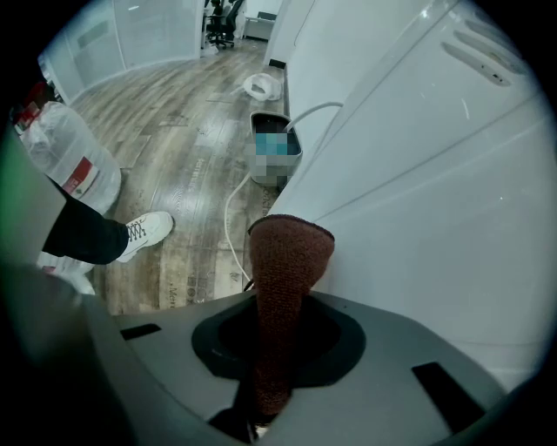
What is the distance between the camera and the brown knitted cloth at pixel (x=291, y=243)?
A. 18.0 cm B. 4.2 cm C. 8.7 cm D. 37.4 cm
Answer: C. 8.7 cm
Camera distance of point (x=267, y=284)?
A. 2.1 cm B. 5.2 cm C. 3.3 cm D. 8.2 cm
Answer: D. 8.2 cm
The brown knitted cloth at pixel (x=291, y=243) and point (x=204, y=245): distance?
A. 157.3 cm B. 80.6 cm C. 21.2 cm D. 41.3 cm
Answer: D. 41.3 cm
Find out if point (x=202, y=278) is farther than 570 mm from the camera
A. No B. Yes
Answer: A. No
